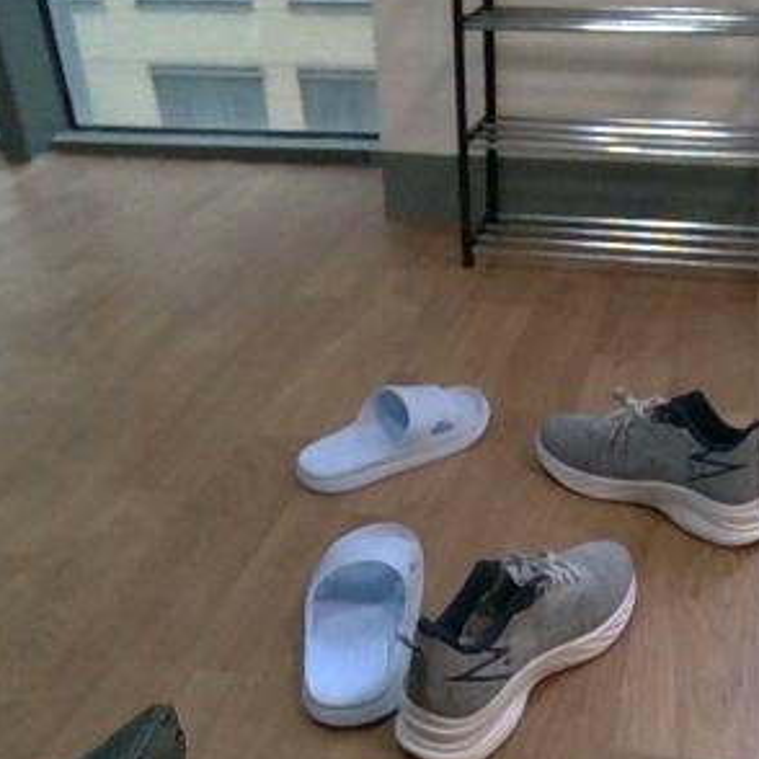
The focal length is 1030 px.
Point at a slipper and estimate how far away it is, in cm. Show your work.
Location: (409, 424)
Edge pixels: (298, 461), (484, 399)
Size in pixels = √((484 - 298)² + (461 - 399)²) = 196 px
True size ≈ 21.4 cm
Distance = focal length × true size / size in pixels = 1030 × 21.4 / 196 = 112.5 cm
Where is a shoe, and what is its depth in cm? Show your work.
Location: (535, 615)
Edge pixels: (398, 737), (612, 543)
Size in pixels = √((612 - 398)² + (737 - 543)²) = 289 px
True size ≈ 23.5 cm
Distance = focal length × true size / size in pixels = 1030 × 23.5 / 289 = 83.8 cm
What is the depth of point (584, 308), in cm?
146.8
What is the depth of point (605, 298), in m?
1.506
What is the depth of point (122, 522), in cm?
101.2
